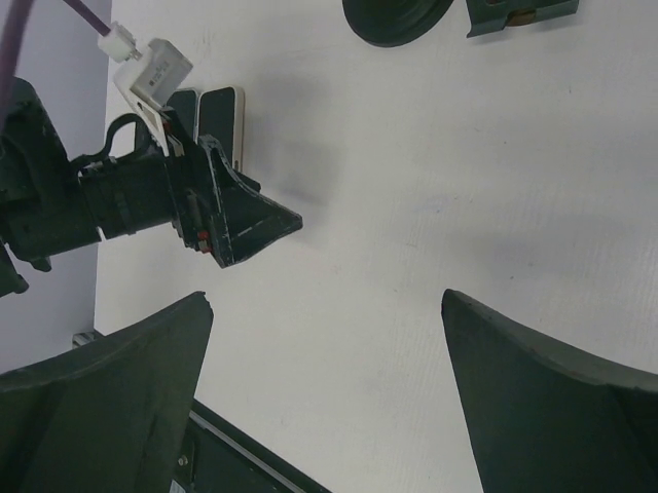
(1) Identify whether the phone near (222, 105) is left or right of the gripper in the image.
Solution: left
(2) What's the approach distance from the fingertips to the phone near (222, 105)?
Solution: 35.3 cm
